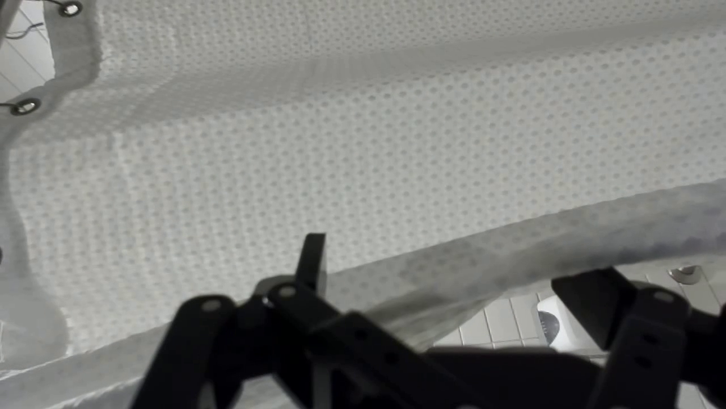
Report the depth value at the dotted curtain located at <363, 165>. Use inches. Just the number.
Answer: 10
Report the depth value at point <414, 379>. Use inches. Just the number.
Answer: 3
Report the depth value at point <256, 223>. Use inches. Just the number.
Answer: 10
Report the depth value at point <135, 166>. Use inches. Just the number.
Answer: 10
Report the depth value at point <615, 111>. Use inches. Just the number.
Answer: 10
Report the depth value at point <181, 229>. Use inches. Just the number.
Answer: 10
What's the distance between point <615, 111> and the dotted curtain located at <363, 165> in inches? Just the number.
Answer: 6
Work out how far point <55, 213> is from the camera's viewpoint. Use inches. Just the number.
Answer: 10
